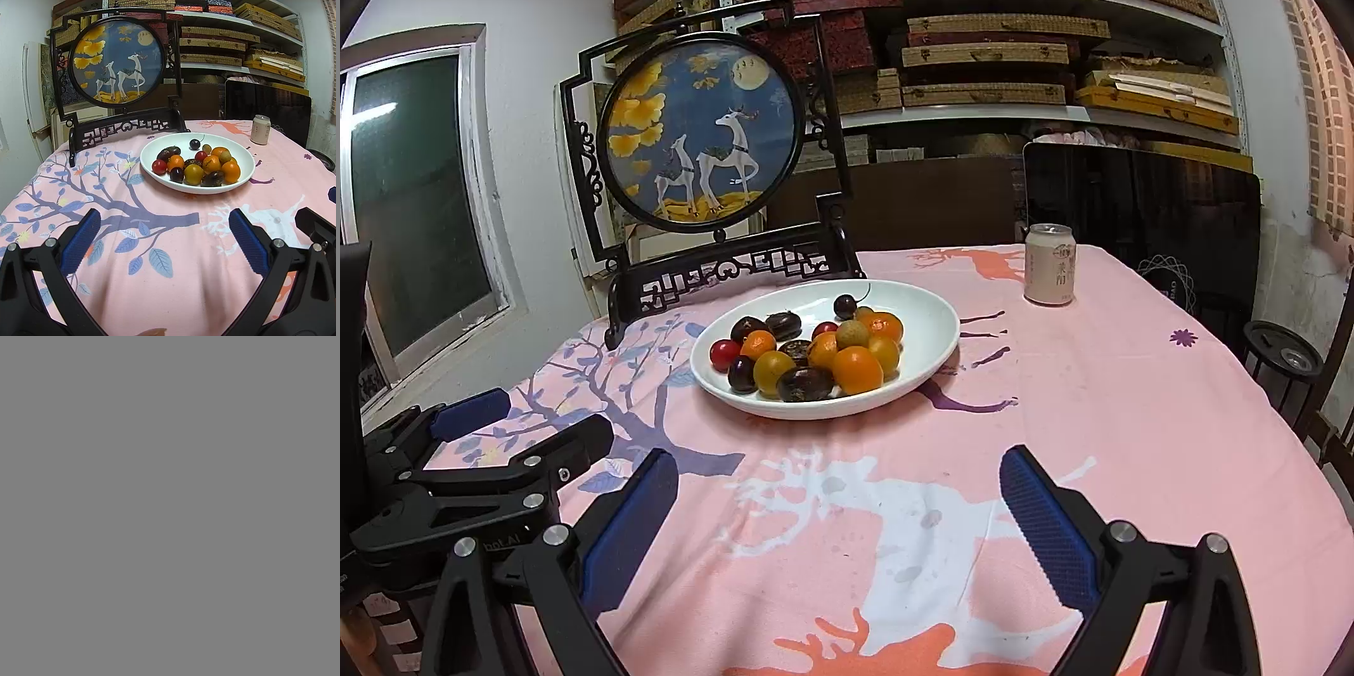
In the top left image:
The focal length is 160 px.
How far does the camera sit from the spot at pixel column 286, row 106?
100.1 centimetres

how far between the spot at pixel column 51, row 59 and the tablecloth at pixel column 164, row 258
53.2 centimetres

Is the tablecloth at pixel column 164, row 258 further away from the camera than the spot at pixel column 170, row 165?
no

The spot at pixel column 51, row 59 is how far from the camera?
27.1 centimetres

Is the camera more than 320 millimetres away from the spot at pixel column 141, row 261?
no

